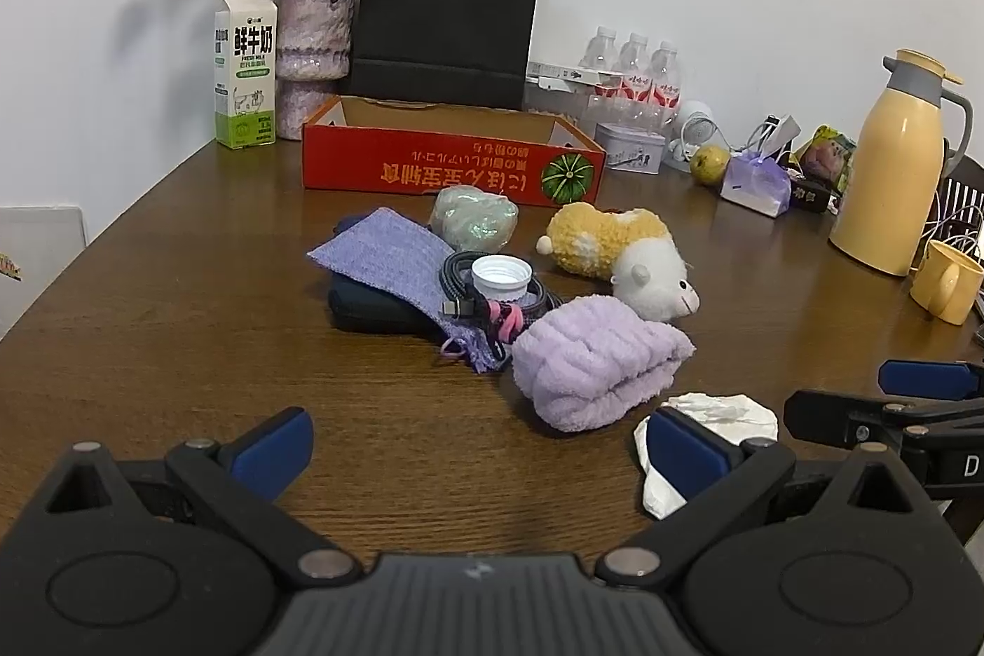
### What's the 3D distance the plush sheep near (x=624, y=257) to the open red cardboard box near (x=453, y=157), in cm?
24.1 cm

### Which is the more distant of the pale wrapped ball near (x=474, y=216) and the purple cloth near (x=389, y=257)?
The pale wrapped ball

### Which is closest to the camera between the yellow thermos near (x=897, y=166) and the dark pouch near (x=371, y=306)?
The dark pouch

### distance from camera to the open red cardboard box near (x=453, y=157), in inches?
21.2 in

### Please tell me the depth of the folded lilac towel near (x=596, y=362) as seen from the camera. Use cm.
24.2 cm

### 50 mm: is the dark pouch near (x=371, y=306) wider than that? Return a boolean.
False

